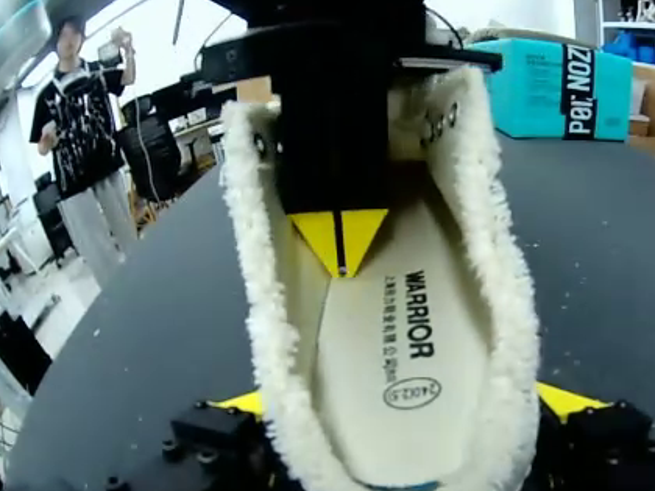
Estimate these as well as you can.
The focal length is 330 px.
Input: What distance separates the surface at 584,8 from the camera?
Output: 199.3 cm
Input: The surface at 630,211 — depth?
Output: 17.5 cm
Input: I want the one farther from the camera, the surface at 175,137 or the surface at 353,217.
Output: the surface at 175,137
Input: Quick one: the surface at 418,111 or the surface at 191,114, which is farther out from the camera?
Output: the surface at 191,114
Input: In the actual world, the surface at 418,111 is how far from the surface at 353,217?
Output: 6.0 cm
Input: Estimate how far from the lens the surface at 555,404 is.
Output: 6.4 cm
